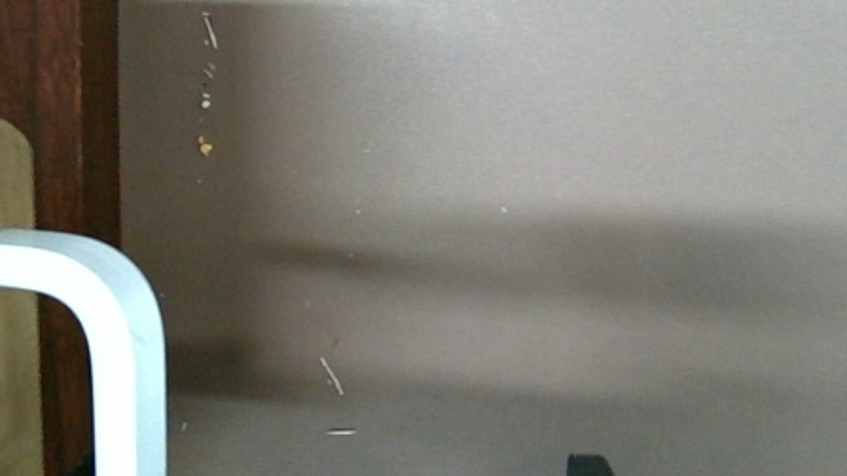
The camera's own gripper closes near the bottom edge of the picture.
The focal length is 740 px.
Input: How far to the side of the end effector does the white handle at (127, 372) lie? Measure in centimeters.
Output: It's 3.7 centimetres left.
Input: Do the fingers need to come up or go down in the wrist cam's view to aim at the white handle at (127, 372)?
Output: Up, as the camera sees it.
